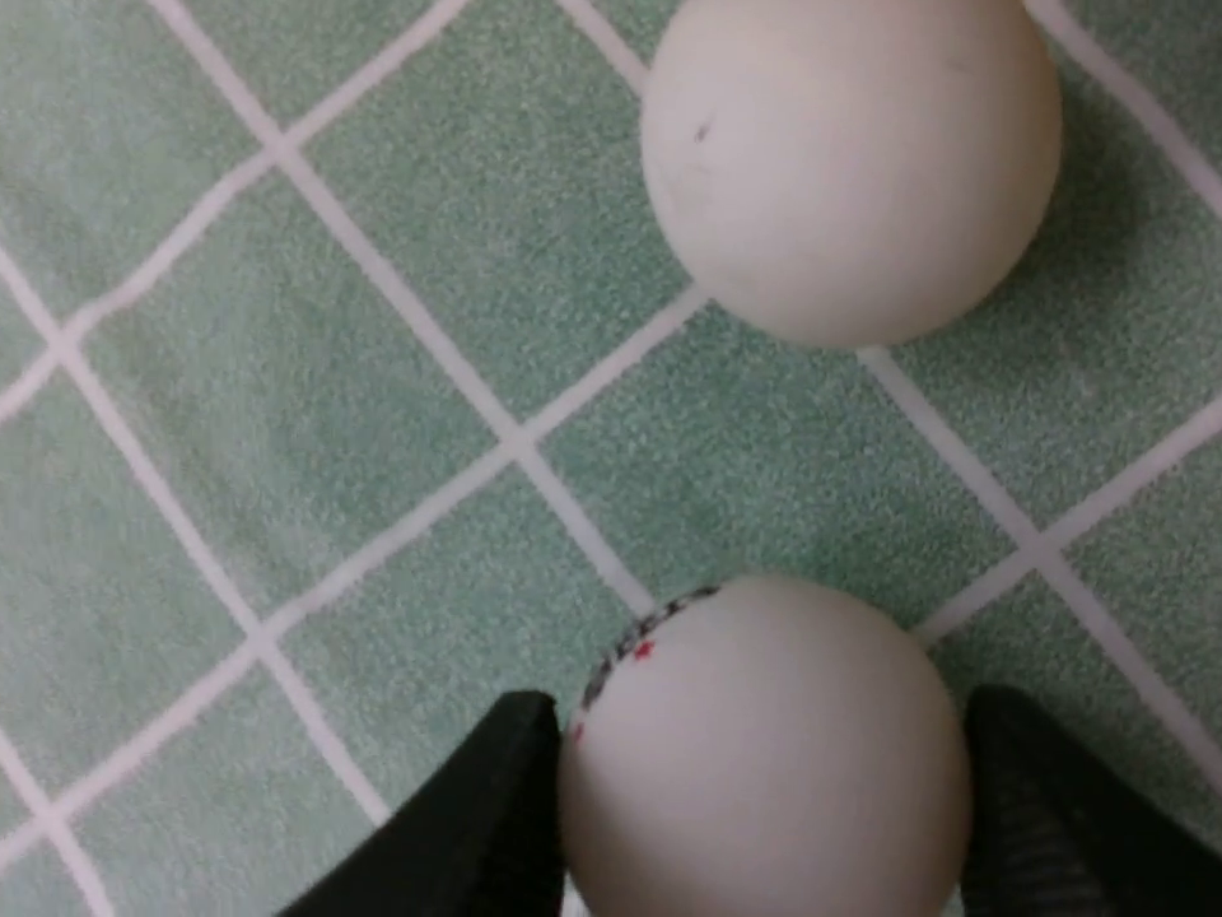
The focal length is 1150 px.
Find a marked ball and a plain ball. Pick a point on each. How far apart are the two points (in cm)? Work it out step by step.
Marked ball: pixel (766, 752), depth: about 9.4 cm
Plain ball: pixel (850, 164), depth: about 10.0 cm
Difference across the image: about 5.0 cm
Depth difference = 10.0 - 9.4 = 0.6 cm
Straight-line distance = sqrt(difference across the image^2 + depth difference^2) = sqrt(5.0^2 + 0.6^2) = 5.0 cm
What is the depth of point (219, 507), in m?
0.150
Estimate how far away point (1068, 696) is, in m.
0.129
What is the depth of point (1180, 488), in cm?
12.8
